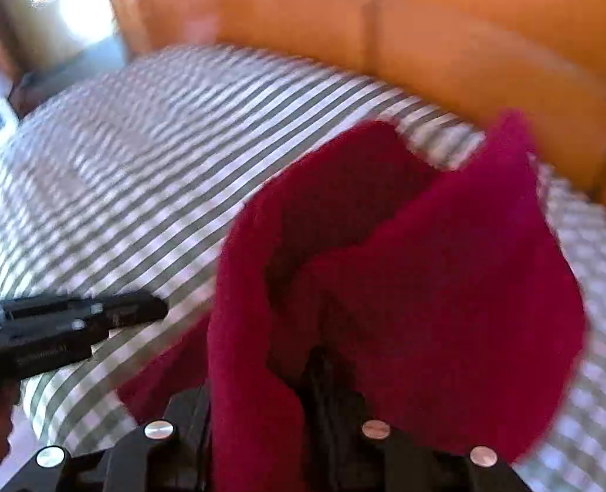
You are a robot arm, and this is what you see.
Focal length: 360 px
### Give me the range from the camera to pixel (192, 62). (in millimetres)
around 666 millimetres

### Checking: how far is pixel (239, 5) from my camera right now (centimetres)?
around 61.3 centimetres

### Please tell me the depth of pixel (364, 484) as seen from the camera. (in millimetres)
around 60 millimetres

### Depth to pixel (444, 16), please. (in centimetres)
around 38.1 centimetres

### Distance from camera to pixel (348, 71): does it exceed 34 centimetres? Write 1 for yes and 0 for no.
1

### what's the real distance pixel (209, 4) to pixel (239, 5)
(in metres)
around 0.105 metres

